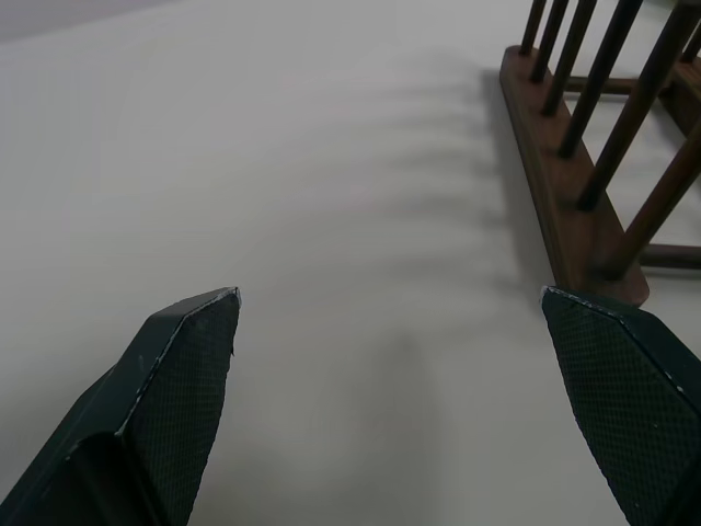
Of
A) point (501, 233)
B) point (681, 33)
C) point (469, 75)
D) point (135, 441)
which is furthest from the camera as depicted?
point (469, 75)

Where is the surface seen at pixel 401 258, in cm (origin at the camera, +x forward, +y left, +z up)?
(17.7, -2.1, 0.2)

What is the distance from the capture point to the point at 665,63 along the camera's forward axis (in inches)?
5.19

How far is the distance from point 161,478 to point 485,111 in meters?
0.256

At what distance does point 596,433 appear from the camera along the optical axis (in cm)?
7.9

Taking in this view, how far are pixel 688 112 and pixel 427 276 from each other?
0.663 feet

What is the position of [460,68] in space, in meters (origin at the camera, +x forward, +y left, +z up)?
(0.293, -0.076, 0.134)

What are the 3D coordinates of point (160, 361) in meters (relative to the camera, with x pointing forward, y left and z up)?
(0.064, 0.028, -0.015)

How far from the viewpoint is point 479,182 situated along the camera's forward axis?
8.37 inches

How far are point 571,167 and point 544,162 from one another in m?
0.012

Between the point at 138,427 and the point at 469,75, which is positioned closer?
the point at 138,427

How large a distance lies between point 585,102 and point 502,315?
0.101 m

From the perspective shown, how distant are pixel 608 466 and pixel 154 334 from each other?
8.2 cm

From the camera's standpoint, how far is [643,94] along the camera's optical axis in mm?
139

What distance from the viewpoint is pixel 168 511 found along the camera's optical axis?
0.210ft

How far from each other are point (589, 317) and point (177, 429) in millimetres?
77

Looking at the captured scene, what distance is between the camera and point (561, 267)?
16.5 cm

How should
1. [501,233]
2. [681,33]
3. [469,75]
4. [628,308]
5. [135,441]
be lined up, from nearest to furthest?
[135,441] → [628,308] → [681,33] → [501,233] → [469,75]

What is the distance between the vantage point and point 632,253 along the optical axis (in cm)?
14.4

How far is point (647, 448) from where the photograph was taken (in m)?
0.065

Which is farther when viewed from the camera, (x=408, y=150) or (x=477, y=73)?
(x=477, y=73)

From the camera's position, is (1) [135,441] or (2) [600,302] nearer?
(1) [135,441]

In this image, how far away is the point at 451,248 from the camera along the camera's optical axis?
0.182 metres
